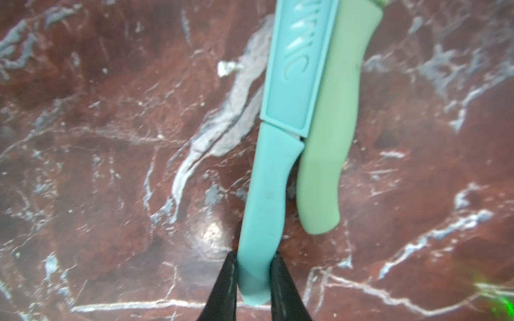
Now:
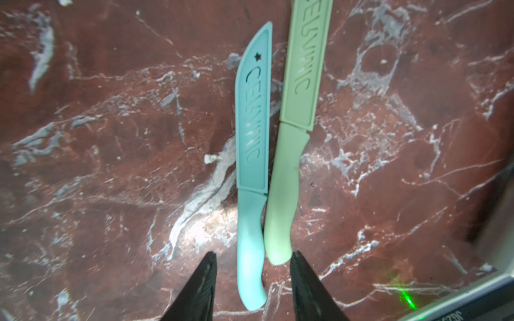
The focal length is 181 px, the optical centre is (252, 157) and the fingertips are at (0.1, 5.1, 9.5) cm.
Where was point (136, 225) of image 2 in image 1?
[130, 171]
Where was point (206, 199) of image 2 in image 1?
[220, 133]
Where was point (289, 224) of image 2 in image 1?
[336, 174]
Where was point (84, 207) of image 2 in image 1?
[67, 143]
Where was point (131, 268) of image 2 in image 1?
[126, 232]
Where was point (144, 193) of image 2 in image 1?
[139, 123]
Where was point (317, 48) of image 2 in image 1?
out of view
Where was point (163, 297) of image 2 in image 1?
[166, 275]
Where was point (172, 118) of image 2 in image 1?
[172, 4]
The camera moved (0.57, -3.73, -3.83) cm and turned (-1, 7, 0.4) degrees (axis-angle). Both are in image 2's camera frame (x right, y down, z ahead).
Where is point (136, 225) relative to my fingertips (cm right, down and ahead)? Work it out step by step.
Match in image 1: (130, 171)
Lens distortion: small
With the camera's turn undone = (130, 171) rotated by (1, -7, -0.4) degrees = (95, 170)
Disparity in y = 170 - 225 = -55 px
Pixels from centre = 170 - 157 = 13 px
Depth = (focal length * move down - pixels from centre * move ahead) / disparity = (181 * (-3.73) - 13 * (-3.83)) / (-55) = (-675.13 - (-49.79)) / (-55) = -625.34 / (-55) = 11.4 cm
Right of the camera: about -7.3 cm
Down from the camera: about 4.0 cm
Offset = (right, down, depth) - fingertips = (-7.3, 4.0, 11.4) - (0.1, 5.1, 9.5) = (-7.4, -1.1, 1.9) cm
Between the fingers? no
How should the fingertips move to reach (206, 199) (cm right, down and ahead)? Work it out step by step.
Match in image 1: (220, 133)
Lens distortion: small
With the camera's turn undone = (220, 133) rotated by (1, -7, -0.4) degrees = (196, 129)
Disparity in y = 129 - 199 = -70 px
Pixels from centre = 129 - 157 = -28 px
Depth = (focal length * move down - pixels from centre * move ahead) / disparity = (181 * (-3.73) - (-28) * (-3.83)) / (-70) = (-675.13 - 107.24) / (-70) = -782.37 / (-70) = 11.2 cm
Right of the camera: about -2.9 cm
Down from the camera: about 2.4 cm
Offset = (right, down, depth) - fingertips = (-2.9, 2.4, 11.2) - (0.1, 5.1, 9.5) = (-3.0, -2.7, 1.7) cm
Between the fingers? no
